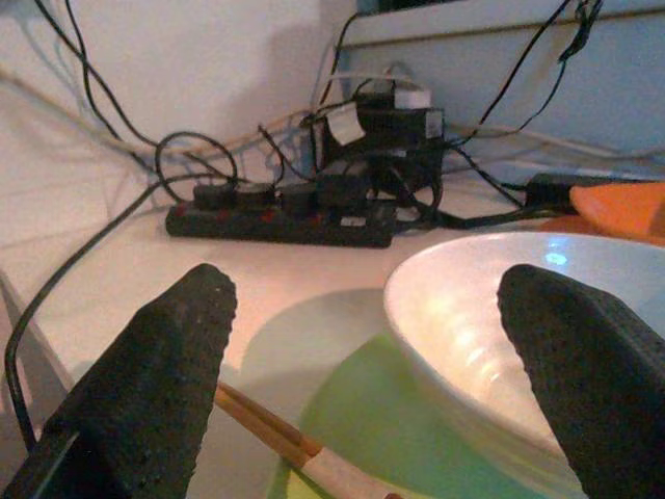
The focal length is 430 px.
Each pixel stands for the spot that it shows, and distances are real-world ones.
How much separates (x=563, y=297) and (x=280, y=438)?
12.9 cm

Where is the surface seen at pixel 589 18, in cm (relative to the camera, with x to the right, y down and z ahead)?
(24.8, -22.3, 40.0)

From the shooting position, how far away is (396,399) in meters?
0.192

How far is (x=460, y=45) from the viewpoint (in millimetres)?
555

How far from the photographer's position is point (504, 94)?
53.2cm

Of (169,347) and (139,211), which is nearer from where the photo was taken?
(169,347)

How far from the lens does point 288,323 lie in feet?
0.955

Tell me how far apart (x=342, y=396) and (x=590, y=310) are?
0.480 feet

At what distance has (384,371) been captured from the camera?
210 mm

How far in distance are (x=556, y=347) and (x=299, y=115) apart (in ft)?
2.092

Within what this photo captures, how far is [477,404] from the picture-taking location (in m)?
0.107

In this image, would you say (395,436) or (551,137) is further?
(551,137)

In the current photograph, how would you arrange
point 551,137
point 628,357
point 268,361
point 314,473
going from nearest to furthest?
point 628,357 < point 314,473 < point 268,361 < point 551,137

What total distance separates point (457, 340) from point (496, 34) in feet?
1.536

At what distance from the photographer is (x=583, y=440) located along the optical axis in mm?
72

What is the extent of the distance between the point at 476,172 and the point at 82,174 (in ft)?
1.646

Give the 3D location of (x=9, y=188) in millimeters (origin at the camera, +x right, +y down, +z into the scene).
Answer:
(-345, -64, 443)

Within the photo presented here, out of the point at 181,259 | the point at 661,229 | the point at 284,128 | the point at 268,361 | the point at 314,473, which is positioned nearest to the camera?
the point at 314,473

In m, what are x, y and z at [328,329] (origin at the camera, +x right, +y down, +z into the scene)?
(-0.003, 0.054, 0.282)

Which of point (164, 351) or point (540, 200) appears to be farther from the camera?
point (540, 200)

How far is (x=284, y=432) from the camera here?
0.558 ft

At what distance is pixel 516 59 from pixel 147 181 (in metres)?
0.486

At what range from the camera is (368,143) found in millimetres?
561
